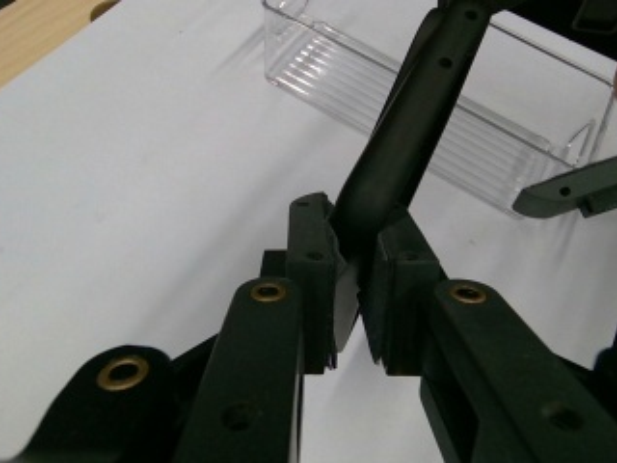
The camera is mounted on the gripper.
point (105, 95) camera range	34.4 cm
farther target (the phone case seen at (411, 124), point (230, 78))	Point (230, 78)
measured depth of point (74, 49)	36.1 cm
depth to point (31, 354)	25.7 cm
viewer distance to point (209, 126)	34.1 cm
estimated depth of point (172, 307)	27.7 cm
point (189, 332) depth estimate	27.2 cm
